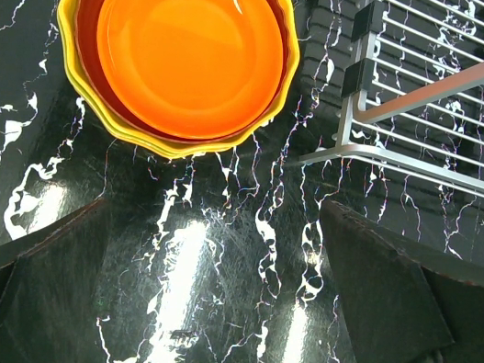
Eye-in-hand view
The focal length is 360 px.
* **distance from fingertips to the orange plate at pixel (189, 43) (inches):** 7
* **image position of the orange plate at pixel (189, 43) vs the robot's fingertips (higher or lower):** higher
